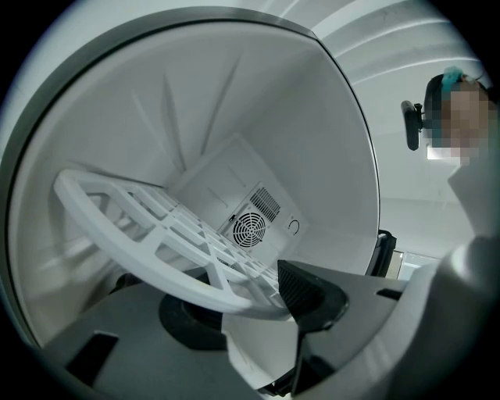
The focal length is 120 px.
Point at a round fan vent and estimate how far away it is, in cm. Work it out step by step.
Pixel: (250, 229)
Edge pixels: (249, 212), (249, 247)
Apparent span = 247 - 212 = 35 px
True span ≈ 7.9 cm
Depth = focal length * true span / apparent span = 120 * 7.9 / 35 = 27.1 cm
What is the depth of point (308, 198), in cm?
25.3
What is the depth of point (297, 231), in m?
0.334
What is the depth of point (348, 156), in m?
0.124
